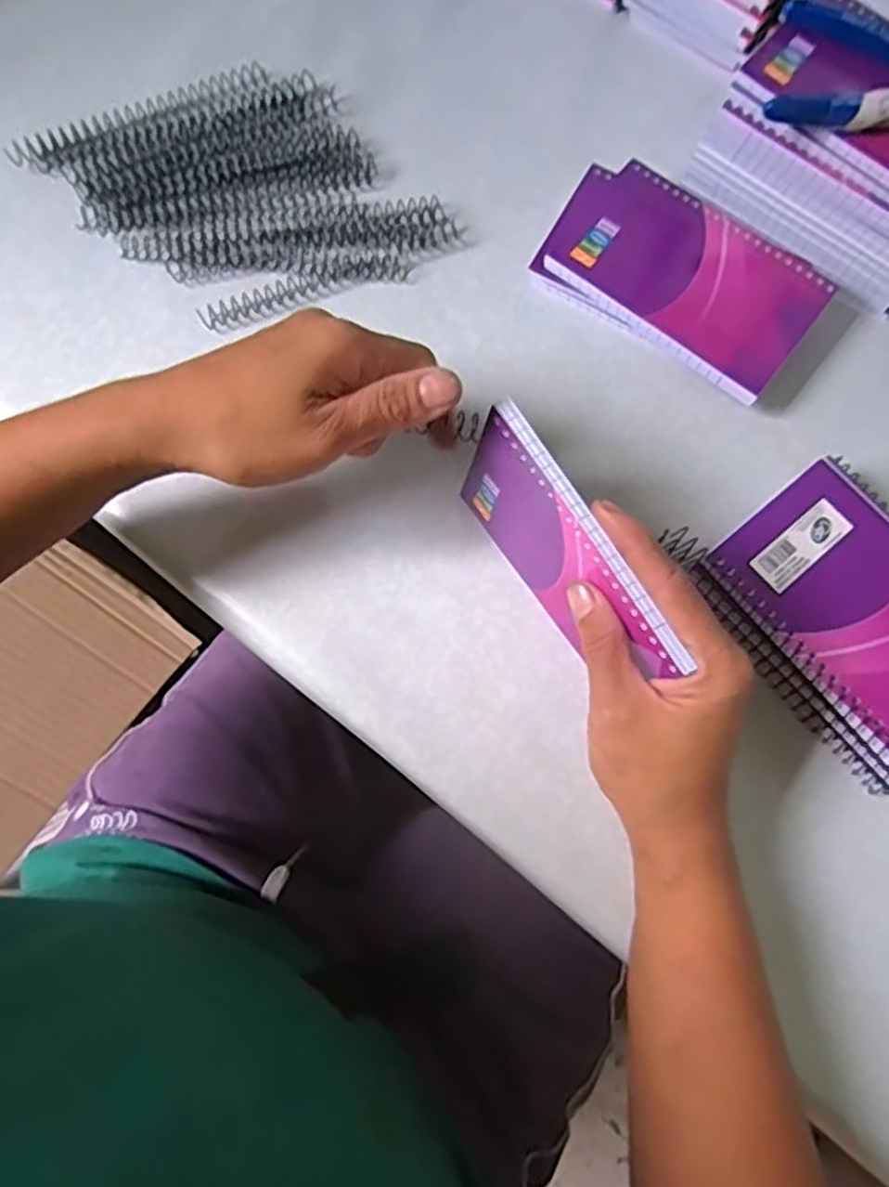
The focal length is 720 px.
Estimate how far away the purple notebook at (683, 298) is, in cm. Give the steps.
Edges: (567, 202), (797, 346)
Physical size ≈ 14.1 cm
Size in the image = √((797 − 567)² + (346 − 202)²) = 271 px
Distance = focal length × physical size ÷ size in the image = 720 × 14.1 ÷ 271 = 37.5 cm
